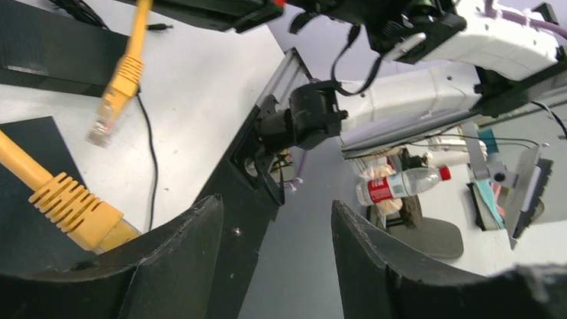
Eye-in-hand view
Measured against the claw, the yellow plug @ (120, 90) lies left.
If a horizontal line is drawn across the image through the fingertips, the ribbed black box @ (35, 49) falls above it.
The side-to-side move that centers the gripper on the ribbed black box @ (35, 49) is 204 mm to the left.
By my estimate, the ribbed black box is 270 mm from the camera.
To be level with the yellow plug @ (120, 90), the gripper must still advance 27 mm.
